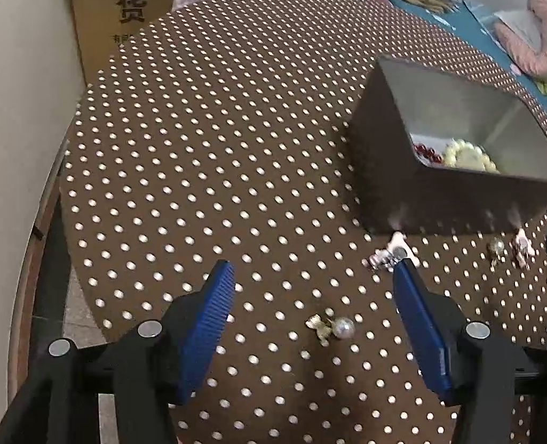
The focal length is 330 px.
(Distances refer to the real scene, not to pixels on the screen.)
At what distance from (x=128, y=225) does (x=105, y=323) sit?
0.191 ft

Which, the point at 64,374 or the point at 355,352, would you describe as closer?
the point at 64,374

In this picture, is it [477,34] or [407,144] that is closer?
[407,144]

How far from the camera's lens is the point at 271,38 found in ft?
0.98

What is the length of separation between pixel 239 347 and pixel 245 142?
0.14 meters

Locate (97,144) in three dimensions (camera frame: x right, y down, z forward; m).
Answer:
(-0.124, -0.050, 0.202)

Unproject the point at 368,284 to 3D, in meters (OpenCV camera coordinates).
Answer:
(0.053, 0.037, 0.182)

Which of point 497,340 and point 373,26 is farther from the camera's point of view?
point 373,26

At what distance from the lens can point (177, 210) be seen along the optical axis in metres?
0.19

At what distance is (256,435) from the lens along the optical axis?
5.27 inches

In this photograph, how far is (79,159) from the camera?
0.634 feet

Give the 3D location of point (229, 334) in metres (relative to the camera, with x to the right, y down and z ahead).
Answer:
(-0.023, 0.057, 0.159)

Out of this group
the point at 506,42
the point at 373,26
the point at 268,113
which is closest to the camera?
the point at 268,113

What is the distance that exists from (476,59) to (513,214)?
1.057 ft

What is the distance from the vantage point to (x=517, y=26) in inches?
41.54

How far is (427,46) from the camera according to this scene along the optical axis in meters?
0.36

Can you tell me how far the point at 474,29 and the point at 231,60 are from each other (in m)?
1.58

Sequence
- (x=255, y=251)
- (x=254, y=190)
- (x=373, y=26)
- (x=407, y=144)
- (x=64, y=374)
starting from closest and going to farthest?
(x=64, y=374) → (x=407, y=144) → (x=255, y=251) → (x=254, y=190) → (x=373, y=26)

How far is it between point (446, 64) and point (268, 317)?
371 millimetres

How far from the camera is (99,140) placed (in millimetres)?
205

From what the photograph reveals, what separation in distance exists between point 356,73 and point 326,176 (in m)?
0.14

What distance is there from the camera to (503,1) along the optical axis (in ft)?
4.19

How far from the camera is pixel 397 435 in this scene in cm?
13.9
